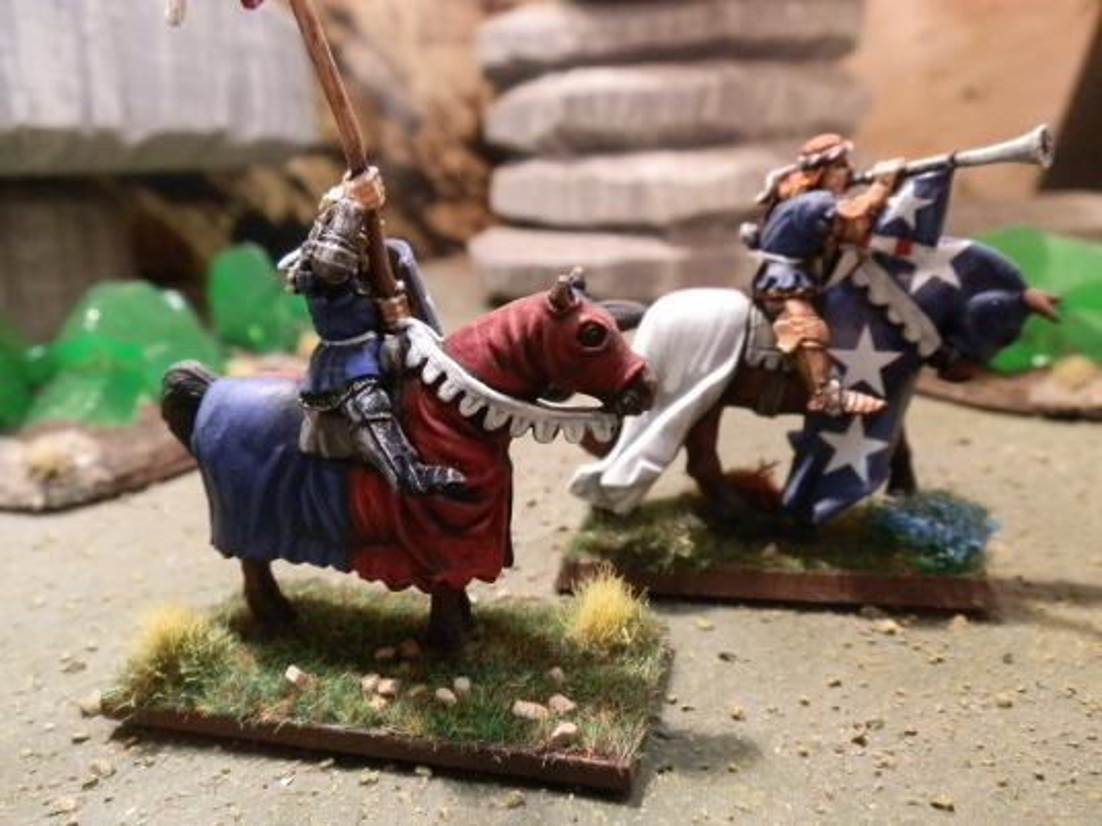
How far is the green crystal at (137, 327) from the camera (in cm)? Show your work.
Edges: (78, 300), (221, 368)
True size: about 3.9 cm
Size in the image = sqrt((221 - 78)^2 + (368 - 300)^2) = 158 px
Focal length: about 890 px
Distance = focal length * true size / size in the image = 890 * 3.9 / 158 = 22.0 cm
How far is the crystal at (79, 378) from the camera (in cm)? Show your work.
Edges: (39, 388), (145, 387)
True size: about 2.4 cm
Size in the image = sqrt((145 - 39)^2 + (388 - 387)^2) = 106 px
Distance = focal length * true size / size in the image = 890 * 2.4 / 106 = 20.2 cm
